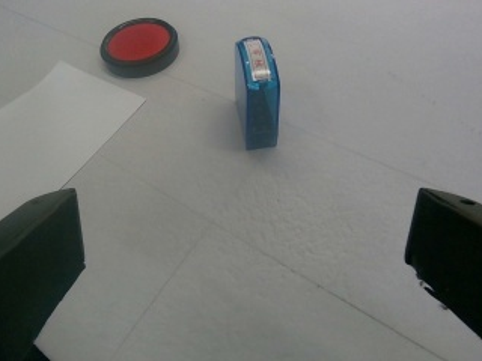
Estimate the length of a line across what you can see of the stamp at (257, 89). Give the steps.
Physical size ≈ 6.9 cm
Edges: (257, 36), (257, 148)
Size in pixels = 148 - 36 = 112 px
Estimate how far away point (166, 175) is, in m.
0.221
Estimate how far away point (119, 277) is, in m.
0.187
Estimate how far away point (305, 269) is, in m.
0.178
